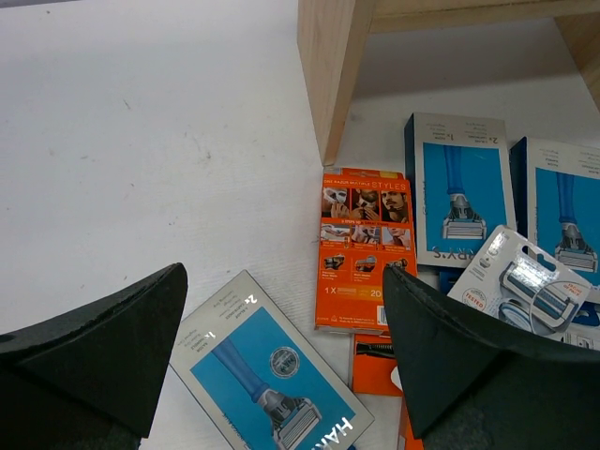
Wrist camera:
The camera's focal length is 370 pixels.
[request] To push the orange pack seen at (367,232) toward the gripper, which side of it should your hand go on, right or left, as seen from the camera?
[reply] Right
[request] Hand placement for shoving the orange pack toward the gripper: right or left side of it, from the camera's view?
[reply] Right
